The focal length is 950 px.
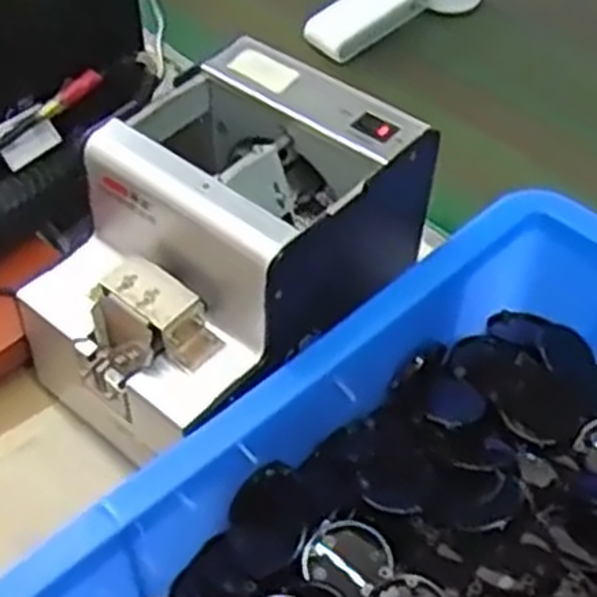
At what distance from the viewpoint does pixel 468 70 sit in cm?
74.6

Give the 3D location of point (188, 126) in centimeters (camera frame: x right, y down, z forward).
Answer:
(-6.0, -9.3, 51.1)

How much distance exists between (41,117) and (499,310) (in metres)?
0.30

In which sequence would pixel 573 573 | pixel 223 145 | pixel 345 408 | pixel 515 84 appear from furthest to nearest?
pixel 515 84, pixel 223 145, pixel 345 408, pixel 573 573

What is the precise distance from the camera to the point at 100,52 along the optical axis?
0.60 metres

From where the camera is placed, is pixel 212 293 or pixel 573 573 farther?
pixel 212 293

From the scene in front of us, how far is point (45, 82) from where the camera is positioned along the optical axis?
588mm

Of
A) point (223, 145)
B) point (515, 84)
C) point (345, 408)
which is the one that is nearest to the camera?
point (345, 408)

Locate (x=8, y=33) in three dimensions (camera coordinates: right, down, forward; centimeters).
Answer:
(-17.2, -15.8, 54.9)

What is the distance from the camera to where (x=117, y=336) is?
452 mm

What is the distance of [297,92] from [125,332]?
15.0 cm

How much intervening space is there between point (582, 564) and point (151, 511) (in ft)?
0.60

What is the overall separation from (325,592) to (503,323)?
0.674 feet

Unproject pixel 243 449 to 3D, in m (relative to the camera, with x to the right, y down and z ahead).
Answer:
(-0.025, 0.068, 0.431)

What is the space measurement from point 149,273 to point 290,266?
0.07 metres

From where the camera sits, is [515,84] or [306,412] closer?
[306,412]

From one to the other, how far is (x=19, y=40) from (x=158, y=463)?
291 mm

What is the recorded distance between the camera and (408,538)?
436 millimetres

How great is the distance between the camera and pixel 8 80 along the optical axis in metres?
0.57

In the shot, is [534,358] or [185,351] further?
[534,358]

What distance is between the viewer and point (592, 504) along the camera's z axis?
441mm

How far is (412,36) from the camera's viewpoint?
772mm

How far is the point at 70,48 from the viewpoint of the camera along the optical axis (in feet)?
1.92
